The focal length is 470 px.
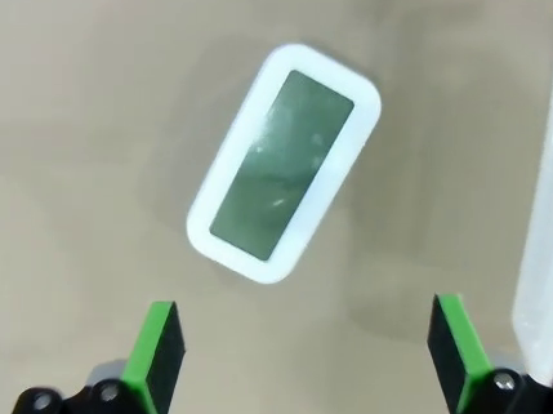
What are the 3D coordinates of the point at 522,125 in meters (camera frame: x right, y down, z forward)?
(0.167, -0.054, 0.284)

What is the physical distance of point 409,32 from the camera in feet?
0.91

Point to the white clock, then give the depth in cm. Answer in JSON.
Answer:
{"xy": [285, 161], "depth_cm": 26.2}

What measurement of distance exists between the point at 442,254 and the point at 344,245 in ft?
0.23

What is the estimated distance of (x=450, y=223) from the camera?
1.013 ft

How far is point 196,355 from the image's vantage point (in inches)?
14.16

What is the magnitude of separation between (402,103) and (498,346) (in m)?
0.20

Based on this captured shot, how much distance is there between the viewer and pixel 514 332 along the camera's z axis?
311 millimetres

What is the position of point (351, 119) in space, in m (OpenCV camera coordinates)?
(0.041, -0.048, 0.251)

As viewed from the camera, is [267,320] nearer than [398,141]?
No

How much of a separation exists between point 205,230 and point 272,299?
0.09m

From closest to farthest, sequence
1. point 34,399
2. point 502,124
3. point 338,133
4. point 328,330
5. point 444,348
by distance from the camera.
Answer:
point 34,399 → point 444,348 → point 338,133 → point 502,124 → point 328,330

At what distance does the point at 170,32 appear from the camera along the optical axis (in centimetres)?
29.2

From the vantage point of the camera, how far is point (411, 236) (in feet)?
1.03

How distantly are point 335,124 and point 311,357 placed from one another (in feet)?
0.62

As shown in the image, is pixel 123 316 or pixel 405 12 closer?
pixel 405 12

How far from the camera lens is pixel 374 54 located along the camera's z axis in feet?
0.93

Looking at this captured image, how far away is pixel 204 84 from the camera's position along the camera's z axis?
0.30m
